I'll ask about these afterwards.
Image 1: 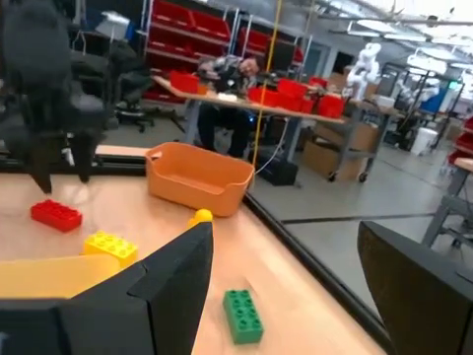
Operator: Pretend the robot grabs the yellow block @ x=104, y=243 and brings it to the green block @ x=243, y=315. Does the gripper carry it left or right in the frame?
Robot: right
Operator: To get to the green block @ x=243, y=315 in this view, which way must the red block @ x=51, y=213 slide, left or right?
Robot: right
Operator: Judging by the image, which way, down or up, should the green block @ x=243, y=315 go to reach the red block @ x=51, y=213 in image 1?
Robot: up
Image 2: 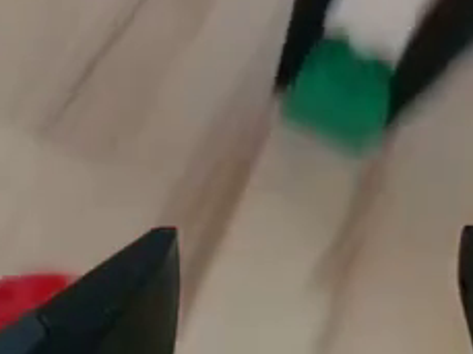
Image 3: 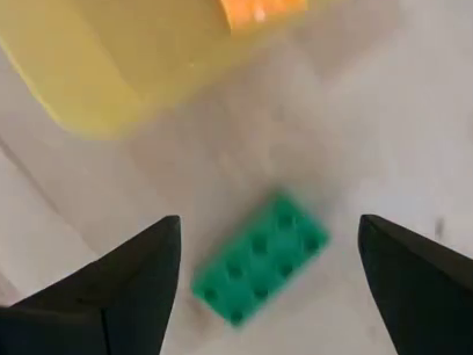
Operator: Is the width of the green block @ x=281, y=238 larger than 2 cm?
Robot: yes
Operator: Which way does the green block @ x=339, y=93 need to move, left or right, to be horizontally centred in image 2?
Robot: left
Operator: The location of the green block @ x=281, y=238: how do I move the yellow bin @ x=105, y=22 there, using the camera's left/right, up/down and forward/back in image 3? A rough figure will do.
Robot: 7 cm to the right, 9 cm down, 1 cm forward
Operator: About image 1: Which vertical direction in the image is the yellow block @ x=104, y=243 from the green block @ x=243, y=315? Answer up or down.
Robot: up
